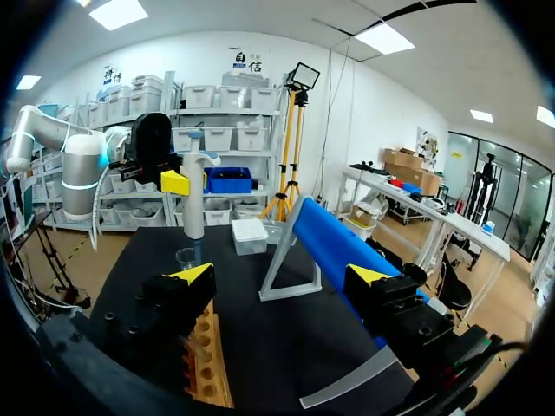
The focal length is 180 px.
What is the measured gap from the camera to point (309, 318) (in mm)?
357

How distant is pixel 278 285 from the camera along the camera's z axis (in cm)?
45.9

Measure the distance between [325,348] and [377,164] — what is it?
10.836 feet

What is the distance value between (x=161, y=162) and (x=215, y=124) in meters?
1.927

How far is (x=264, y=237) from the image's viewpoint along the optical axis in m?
0.571

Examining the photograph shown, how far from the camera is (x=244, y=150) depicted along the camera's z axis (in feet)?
5.569

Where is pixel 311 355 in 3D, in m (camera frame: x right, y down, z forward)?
(0.060, 0.302, 0.262)

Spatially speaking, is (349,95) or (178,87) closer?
(178,87)

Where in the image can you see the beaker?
(186, 256)

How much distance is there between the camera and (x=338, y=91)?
89.45 inches

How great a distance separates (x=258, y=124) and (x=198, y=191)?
1.473m

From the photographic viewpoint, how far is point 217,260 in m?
0.528

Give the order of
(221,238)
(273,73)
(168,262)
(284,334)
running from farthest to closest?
(273,73) → (221,238) → (168,262) → (284,334)

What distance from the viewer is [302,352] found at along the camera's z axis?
0.271m

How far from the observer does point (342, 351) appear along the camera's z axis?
267mm

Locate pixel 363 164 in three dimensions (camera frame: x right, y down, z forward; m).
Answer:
(1.094, -0.509, 2.217)

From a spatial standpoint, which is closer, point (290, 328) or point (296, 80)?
point (290, 328)

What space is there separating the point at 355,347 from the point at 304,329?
12.1cm
